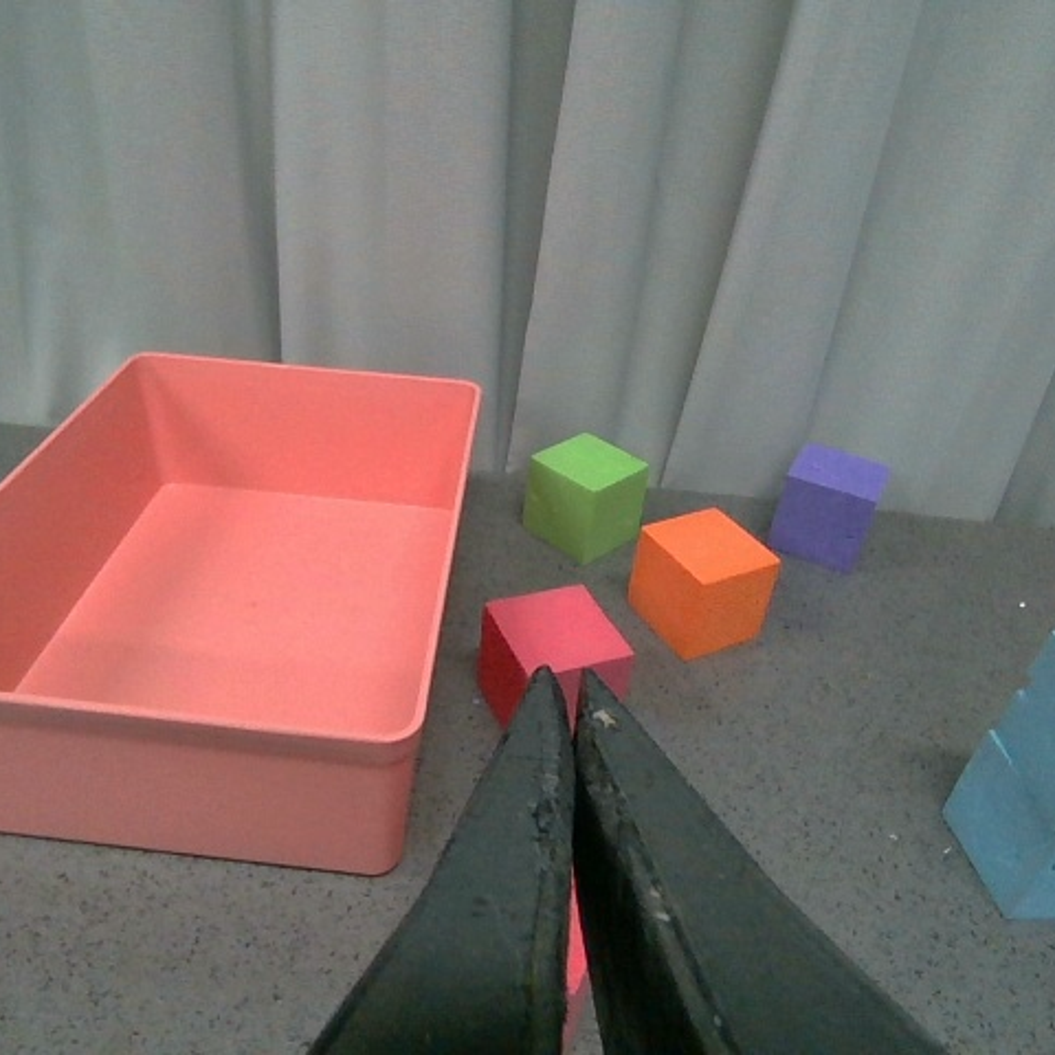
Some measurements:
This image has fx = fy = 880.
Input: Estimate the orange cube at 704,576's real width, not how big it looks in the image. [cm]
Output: roughly 9.9 cm
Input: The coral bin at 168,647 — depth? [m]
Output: Somewhere near 0.518 m.
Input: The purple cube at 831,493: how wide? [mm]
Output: My estimate is 60 mm.
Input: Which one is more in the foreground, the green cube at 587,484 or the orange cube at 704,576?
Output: The orange cube is nearer.
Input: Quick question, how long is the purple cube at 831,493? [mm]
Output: Probably 84 mm.
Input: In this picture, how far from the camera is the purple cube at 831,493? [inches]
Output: It's about 23.9 in away.
